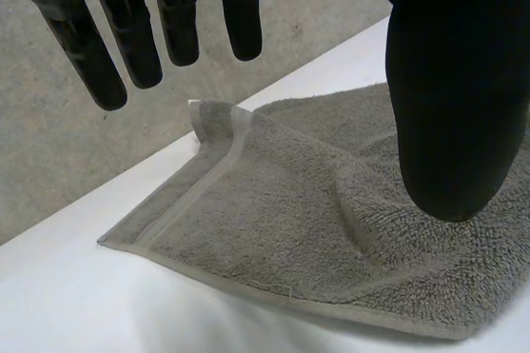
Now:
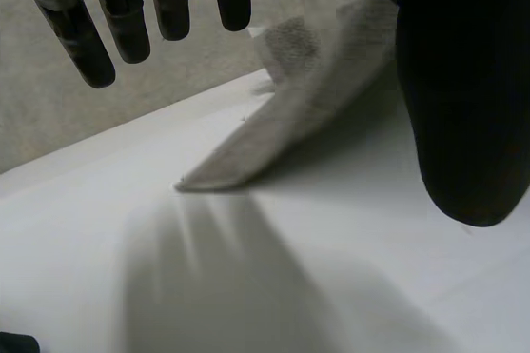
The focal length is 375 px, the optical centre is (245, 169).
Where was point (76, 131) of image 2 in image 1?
[31, 216]
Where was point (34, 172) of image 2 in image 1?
out of view
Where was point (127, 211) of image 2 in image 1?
[101, 298]
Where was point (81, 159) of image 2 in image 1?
[43, 247]
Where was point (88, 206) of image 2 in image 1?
[63, 299]
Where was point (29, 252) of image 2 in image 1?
out of view
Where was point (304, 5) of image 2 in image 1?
[224, 68]
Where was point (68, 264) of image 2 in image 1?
out of view
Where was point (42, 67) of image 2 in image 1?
out of view
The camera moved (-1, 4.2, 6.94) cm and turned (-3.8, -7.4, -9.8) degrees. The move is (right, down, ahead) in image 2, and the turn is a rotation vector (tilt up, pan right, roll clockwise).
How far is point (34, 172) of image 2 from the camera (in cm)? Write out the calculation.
Same point in image 1: out of view, so can't triangulate
Estimated depth ≈ 50.1 cm
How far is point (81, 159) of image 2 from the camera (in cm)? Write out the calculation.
Same point in image 1: (43, 247)
Lens distortion: small
With the camera's turn undone = (43, 247) rotated by (3.8, 7.4, 9.8) degrees = (96, 189)
Disparity in y = 189 − 159 = 30 px
Pixels from centre = 189 − 169 = 20 px
Depth = (focal length × move down − pixels from centre × move ahead) ÷ disparity = (375 × 4.2 − 20 × 6.94) ÷ 30 = (1575 − 138.8) ÷ 30 = 1436.2 ÷ 30 = 47.9 cm
